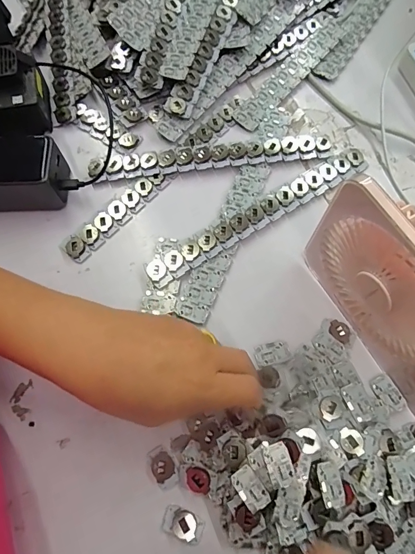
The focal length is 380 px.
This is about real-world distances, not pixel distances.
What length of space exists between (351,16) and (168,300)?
16.22 inches

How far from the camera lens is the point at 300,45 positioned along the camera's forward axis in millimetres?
432

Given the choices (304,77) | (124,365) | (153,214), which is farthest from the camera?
(304,77)

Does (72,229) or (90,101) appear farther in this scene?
(90,101)

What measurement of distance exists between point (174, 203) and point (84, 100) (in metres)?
0.16

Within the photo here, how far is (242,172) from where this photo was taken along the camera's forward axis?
38.5 cm

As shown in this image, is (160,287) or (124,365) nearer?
(124,365)

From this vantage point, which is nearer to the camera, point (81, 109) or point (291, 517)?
point (291, 517)

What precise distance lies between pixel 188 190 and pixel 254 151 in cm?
7.9

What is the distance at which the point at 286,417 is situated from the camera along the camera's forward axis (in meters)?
0.28

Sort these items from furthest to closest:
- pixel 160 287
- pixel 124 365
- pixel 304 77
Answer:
pixel 304 77 → pixel 160 287 → pixel 124 365

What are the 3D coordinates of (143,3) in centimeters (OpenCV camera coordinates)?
(-7.0, -30.0, 41.4)

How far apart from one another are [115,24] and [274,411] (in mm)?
421

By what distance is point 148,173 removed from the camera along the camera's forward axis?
0.39 metres

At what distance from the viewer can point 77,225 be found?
1.216 feet

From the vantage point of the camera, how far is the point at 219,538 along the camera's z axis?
282 mm

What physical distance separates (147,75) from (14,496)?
1.335ft

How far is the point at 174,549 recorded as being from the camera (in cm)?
27.9

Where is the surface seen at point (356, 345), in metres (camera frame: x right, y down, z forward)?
(0.130, 0.060, 0.330)

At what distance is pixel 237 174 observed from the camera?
38.4 centimetres

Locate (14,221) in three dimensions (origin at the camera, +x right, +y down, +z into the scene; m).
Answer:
(-0.197, -0.057, 0.386)

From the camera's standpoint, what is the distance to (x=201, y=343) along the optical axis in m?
0.26

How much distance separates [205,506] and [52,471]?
4.91 inches
